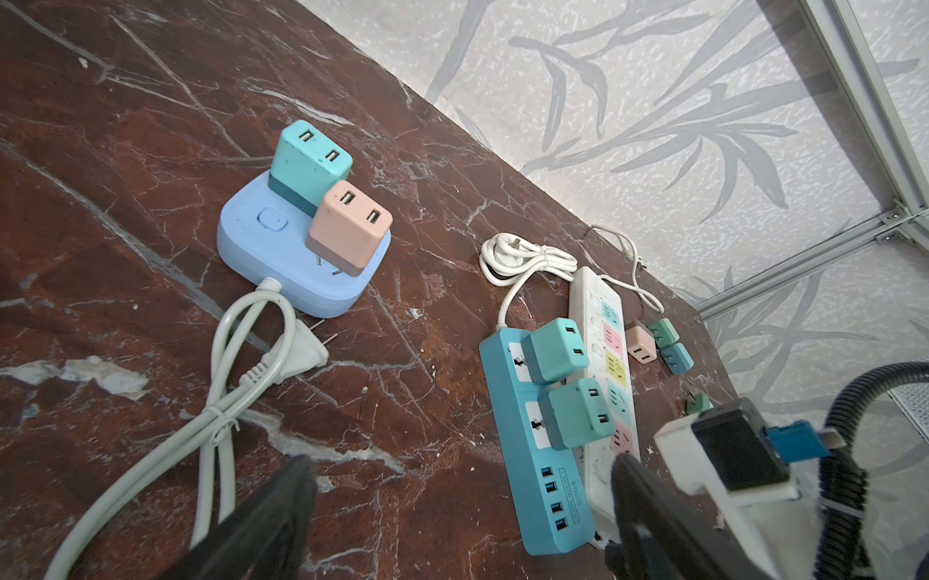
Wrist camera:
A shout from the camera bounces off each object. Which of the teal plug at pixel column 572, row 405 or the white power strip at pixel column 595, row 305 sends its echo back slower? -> The white power strip.
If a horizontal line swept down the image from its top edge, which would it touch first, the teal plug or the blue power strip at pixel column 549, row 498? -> The teal plug.
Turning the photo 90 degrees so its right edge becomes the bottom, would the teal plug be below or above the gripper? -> Below.
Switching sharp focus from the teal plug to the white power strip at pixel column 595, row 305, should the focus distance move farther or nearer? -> Farther.
